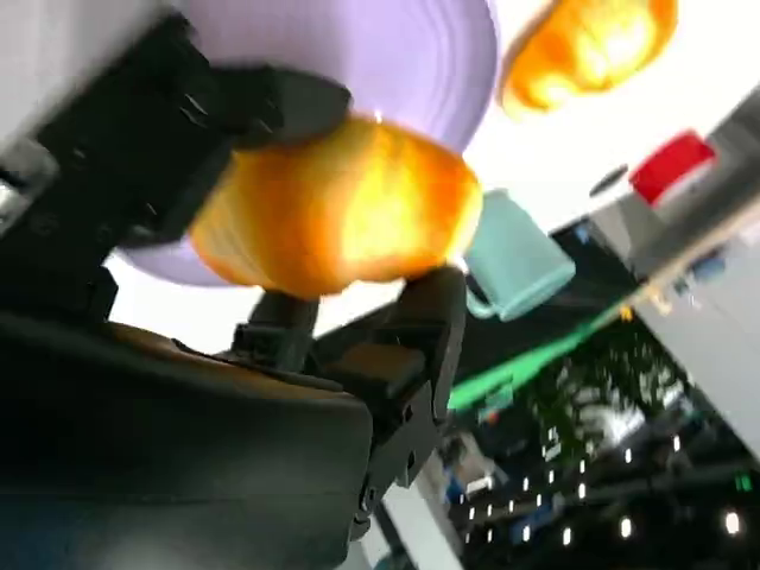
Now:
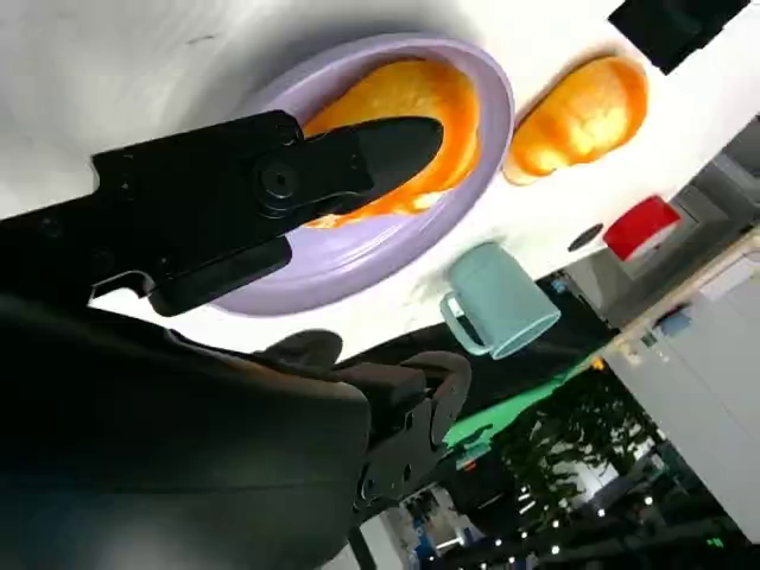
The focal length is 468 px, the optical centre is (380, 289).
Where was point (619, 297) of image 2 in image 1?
[648, 243]
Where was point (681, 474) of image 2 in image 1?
[709, 419]
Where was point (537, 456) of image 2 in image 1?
[563, 404]
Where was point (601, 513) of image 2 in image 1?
[628, 457]
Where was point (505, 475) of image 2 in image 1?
[530, 422]
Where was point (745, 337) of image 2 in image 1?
out of view
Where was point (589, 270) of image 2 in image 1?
[615, 215]
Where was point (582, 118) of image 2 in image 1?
[595, 34]
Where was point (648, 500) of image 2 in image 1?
[676, 444]
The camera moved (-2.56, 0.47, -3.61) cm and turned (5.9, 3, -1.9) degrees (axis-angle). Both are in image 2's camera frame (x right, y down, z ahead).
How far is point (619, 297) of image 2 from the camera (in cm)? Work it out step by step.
Same point in image 1: (648, 243)
Lens distortion: small
With the camera's turn undone = (648, 243) rotated by (-5.9, -3, 1.9) degrees = (616, 300)
Parallax in x = 616 - 619 = -3 px, too small to triangulate
Estimated depth ≈ 205.5 cm
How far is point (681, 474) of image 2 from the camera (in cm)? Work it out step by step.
Same point in image 1: (709, 419)
Lens distortion: small
With the camera's turn undone = (709, 419) rotated by (-5.9, -3, 1.9) degrees = (679, 478)
Parallax in y = 478 - 474 = 4 px, too small to triangulate
Estimated depth ≈ 429.6 cm
